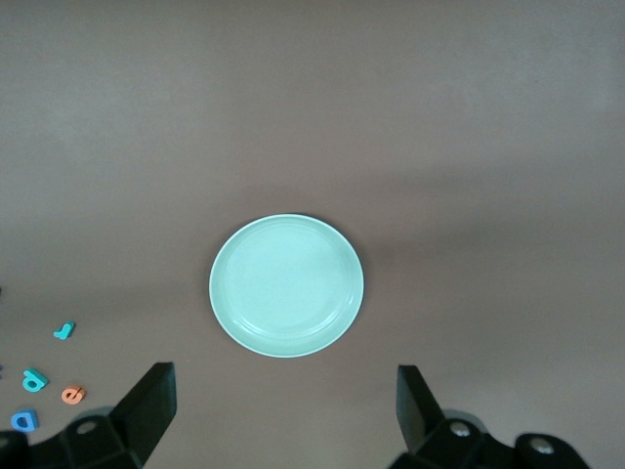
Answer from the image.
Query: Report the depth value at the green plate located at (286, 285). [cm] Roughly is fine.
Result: Roughly 51 cm
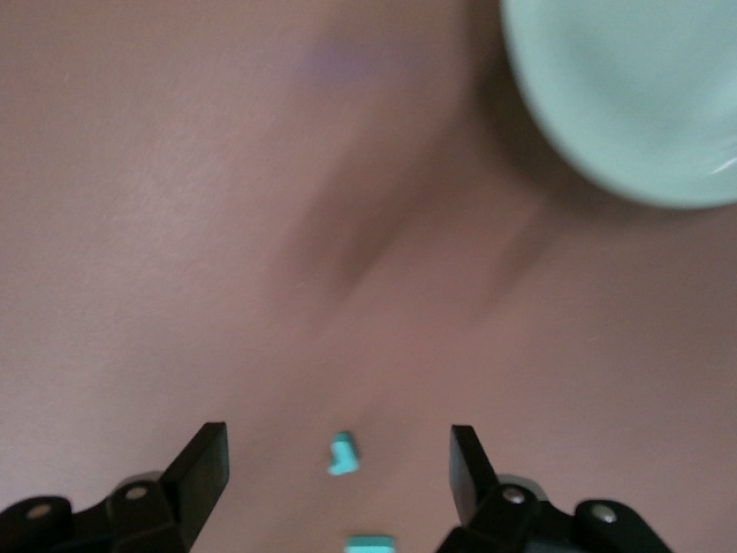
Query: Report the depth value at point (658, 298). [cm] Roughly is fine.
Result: Roughly 25 cm
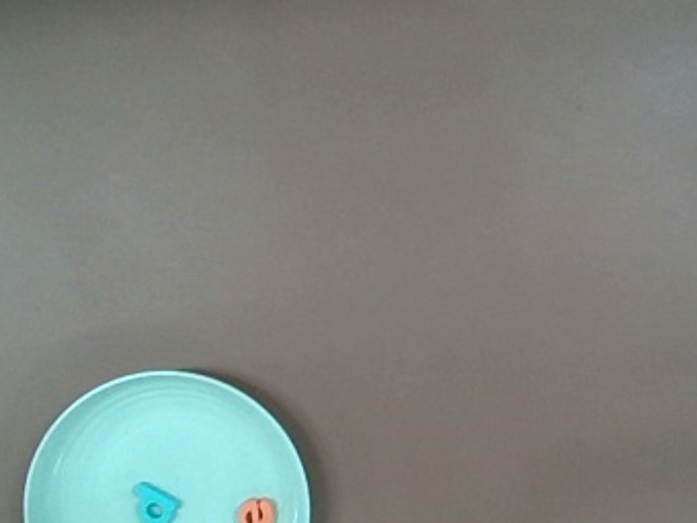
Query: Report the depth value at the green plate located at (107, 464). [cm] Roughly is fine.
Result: Roughly 58 cm
